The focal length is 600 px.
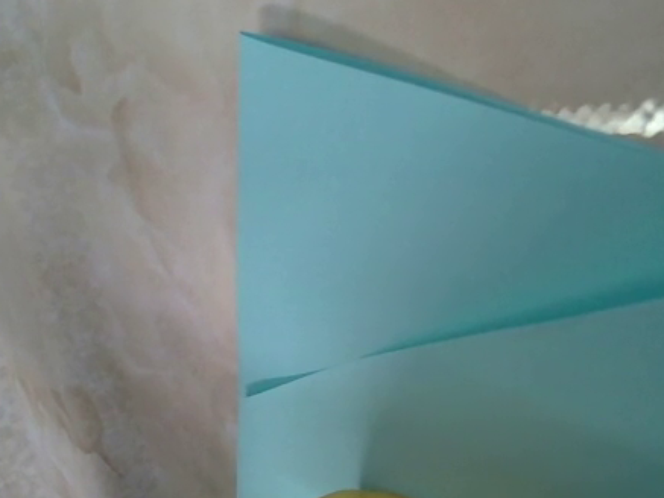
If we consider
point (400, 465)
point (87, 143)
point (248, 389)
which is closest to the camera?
point (400, 465)

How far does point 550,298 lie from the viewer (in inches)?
2.28

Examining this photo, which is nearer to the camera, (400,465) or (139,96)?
(400,465)

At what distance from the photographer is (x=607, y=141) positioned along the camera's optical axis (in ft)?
0.166

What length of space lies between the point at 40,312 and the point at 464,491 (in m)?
0.147

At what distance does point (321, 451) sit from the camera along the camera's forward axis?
0.092m

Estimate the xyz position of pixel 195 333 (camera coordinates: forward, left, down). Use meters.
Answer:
(0.113, 0.026, 0.016)

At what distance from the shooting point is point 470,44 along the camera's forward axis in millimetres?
58

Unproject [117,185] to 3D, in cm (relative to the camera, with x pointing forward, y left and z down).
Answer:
(12.0, 4.2, -1.2)

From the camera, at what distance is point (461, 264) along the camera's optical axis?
6.5 centimetres

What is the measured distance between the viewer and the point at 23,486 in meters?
0.270

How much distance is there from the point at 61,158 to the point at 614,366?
123mm

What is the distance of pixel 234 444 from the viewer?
0.373ft

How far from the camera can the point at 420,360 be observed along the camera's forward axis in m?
0.073

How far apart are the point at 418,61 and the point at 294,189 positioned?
0.026 m

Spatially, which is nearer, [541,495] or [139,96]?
[541,495]

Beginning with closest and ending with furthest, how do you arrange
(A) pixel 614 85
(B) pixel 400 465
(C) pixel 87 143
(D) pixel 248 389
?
(A) pixel 614 85
(B) pixel 400 465
(D) pixel 248 389
(C) pixel 87 143

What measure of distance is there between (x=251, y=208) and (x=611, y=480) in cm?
5.9

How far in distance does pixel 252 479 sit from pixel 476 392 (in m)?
0.059

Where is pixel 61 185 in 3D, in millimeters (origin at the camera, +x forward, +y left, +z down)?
(141, 61, -14)

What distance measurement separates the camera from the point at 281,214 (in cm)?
8.5

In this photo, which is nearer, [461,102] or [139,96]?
[461,102]

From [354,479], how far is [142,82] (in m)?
0.073
